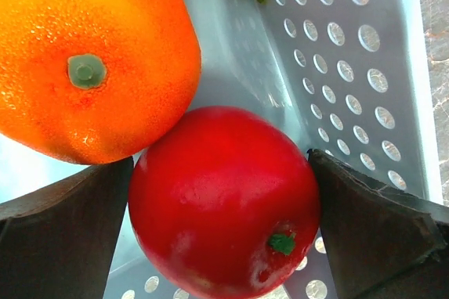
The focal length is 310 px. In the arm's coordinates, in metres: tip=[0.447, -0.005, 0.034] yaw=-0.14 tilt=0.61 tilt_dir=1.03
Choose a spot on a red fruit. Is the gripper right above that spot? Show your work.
Red fruit: at (223, 184)
Going straight down, the gripper lands at: (218, 152)
Offset right in the picture ≈ -0.011 m
Offset up in the picture ≈ 0.012 m (as if seen from straight overhead; perspective puts the point's pixel below the landing spot)
Picture right, in the arm's axes = (cos(yaw), sin(yaw)) = (cos(-0.14), sin(-0.14)) = (0.990, -0.140)
Picture up, in the arm's axes = (-sin(yaw), cos(yaw)) = (0.140, 0.990)
Move = offset right * picture right + offset up * picture up = -0.011 * (0.990, -0.140) + 0.012 * (0.140, 0.990) = (-0.009, 0.013) m
Target = tip + move = (0.447, -0.005) + (-0.009, 0.013) = (0.438, 0.008) m
Length of the move = sqrt((-0.009)^2 + 0.013^2) = 0.016 m
Lined up (within 0.02 m)? 0.016 < 0.02, so yes
